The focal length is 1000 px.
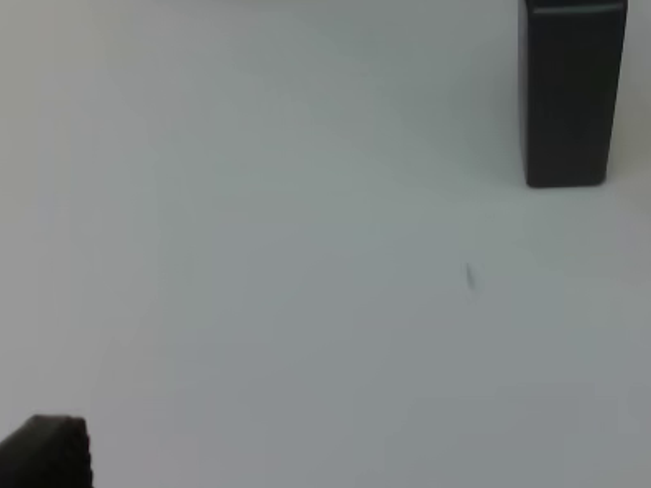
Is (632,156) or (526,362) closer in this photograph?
(526,362)

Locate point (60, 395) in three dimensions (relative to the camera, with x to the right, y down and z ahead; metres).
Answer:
(-0.104, 0.059, 0.402)

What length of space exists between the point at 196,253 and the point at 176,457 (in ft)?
0.293

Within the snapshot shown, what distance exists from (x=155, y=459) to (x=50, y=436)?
28.6 centimetres

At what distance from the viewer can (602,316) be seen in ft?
1.274

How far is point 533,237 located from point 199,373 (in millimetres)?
146

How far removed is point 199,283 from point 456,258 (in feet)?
0.352

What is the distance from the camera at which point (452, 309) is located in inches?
15.69

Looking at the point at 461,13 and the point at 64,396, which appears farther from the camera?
the point at 461,13

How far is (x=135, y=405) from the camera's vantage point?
39.5 centimetres

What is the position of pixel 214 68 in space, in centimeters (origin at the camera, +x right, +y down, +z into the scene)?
(-5.4, -8.6, 48.5)

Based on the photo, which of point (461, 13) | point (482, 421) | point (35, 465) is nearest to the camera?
point (35, 465)

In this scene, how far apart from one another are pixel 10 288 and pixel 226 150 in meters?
0.110

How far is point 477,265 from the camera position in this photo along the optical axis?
1.338 feet

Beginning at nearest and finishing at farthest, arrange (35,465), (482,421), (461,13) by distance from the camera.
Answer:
(35,465), (482,421), (461,13)

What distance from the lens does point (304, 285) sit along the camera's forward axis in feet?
1.356

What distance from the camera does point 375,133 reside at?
0.451m

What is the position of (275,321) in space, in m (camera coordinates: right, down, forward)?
(-0.020, 0.031, 0.406)

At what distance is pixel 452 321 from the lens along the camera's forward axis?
15.58 inches

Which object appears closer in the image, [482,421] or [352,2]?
[482,421]

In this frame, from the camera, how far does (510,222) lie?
0.417 m

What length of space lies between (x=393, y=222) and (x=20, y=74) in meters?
0.209

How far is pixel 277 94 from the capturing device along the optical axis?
47.1cm
